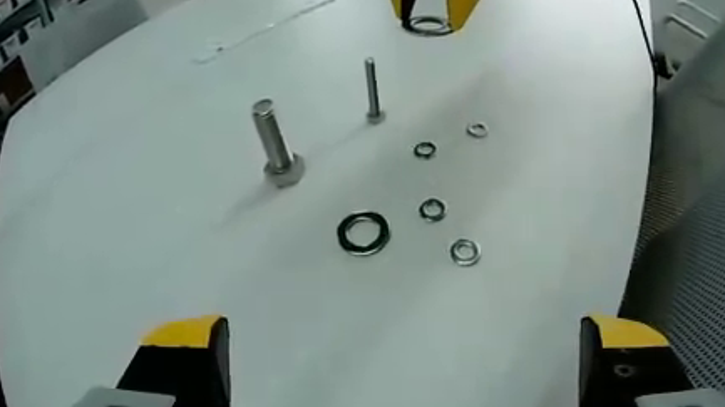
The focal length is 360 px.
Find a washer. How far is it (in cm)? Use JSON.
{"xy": [359, 218], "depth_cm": 24.4}
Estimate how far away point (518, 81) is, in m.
0.371
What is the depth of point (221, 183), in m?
0.279
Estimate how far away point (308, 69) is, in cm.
41.8
